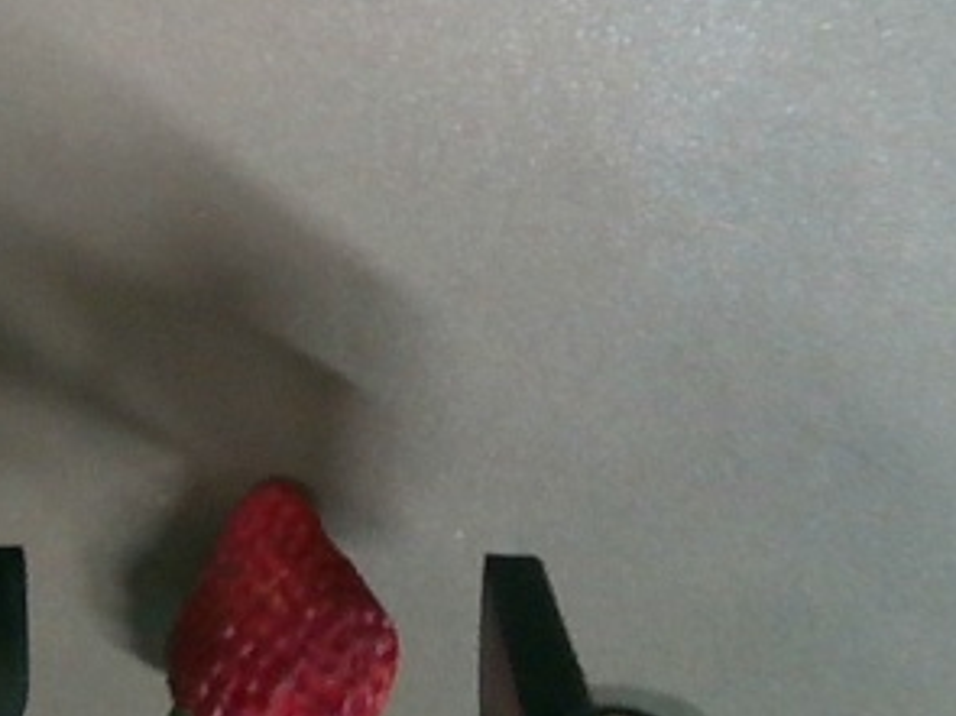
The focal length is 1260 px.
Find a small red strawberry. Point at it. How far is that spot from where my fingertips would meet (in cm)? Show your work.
Where the fingertips would meet: pixel (252, 660), depth ≈ 16.4 cm
Small red strawberry: pixel (280, 643), depth ≈ 14.9 cm
Forward = object depth - fingertip depth = 14.9 - 16.4 = -1.5 cm
Right of the fingertips ≈ 0.4 cm
Down from the fingertips ≈ -0.8 cm
Total distance = √(forward² + right² + down²) = √((-1.5)² + 0.4² + (-0.8)²) = 1.7 cm
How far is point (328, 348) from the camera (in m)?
0.170
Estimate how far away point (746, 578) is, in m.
0.190
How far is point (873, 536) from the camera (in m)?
0.191
